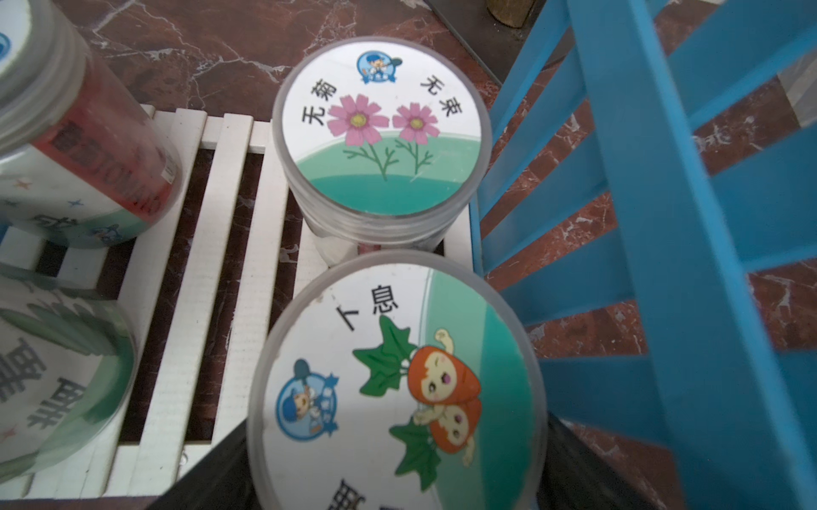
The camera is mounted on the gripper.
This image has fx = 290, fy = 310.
Operator: sideways and vertical correction to aim the gripper at the seed container @ (394,388) in cm? A rough figure will do. Answer in a sentence.
Robot: For a straight-on approach to the seed container @ (394,388), shift the end effector 0cm left and 2cm up.
Operator: What's the depth of the seed container @ (394,388) in this frame in cm? A rough figure will do. Tell me briefly.
Robot: The depth of the seed container @ (394,388) is 8cm.
